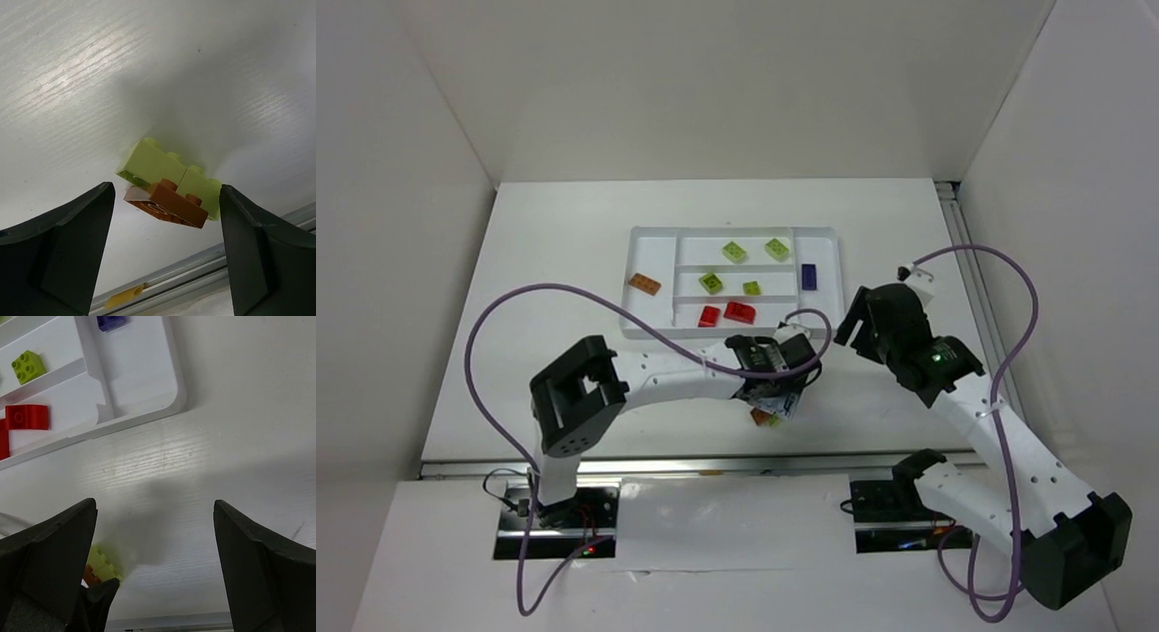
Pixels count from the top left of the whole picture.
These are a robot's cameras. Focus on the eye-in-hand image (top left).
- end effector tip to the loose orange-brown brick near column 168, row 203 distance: 22mm.
